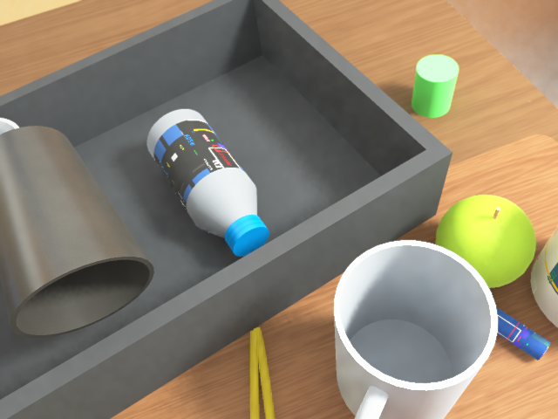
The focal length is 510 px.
**Question:** For this image, determine the depth of the spot at (x=365, y=89). (Unit: cm) No need to be exact.
**Answer:** 38 cm

**Question:** Where along the depth axis is the battery seen at (x=521, y=335), counting from the camera (cm)? No need to be exact.
**Answer:** 33 cm

**Question:** How far from the camera would you say the cup seen at (x=61, y=239) is (cm)? No need to be exact.
**Answer:** 27 cm

**Question:** How far from the camera would you say the bottle seen at (x=207, y=180) is (cm)? No need to be exact.
**Answer:** 37 cm

**Question:** Camera-to-cylinder seen at (x=434, y=85) range (cm)? No need to be exact.
**Answer:** 43 cm

**Question:** How far is the battery seen at (x=521, y=335) located from the cup seen at (x=61, y=239) (cm)? No need to be exact.
**Answer:** 28 cm

**Question:** Tell me the distance from the viewpoint to the spot at (x=109, y=162). (Unit: cm) No need to be exact.
**Answer:** 46 cm

**Question:** How far does the spot at (x=355, y=95) lie from the point of view of this shot (cm)? No need to be exact.
**Answer:** 39 cm

